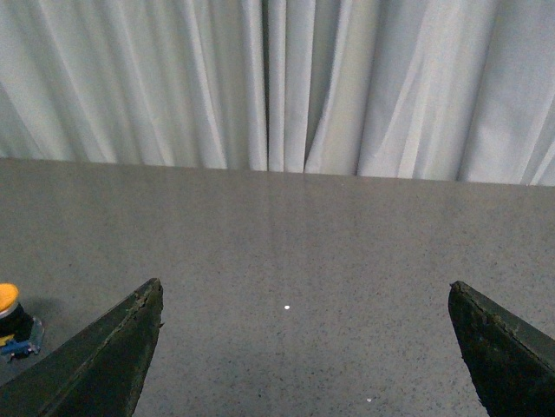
Query: How far must I translate sideways so my jaws align with the yellow button at column 9, row 290?
Result: Left: 10.7 inches.
Query: 12 inches forward along the gripper axis — would that still leave it short of the yellow button at column 9, row 290? Return a boolean.
Result: False
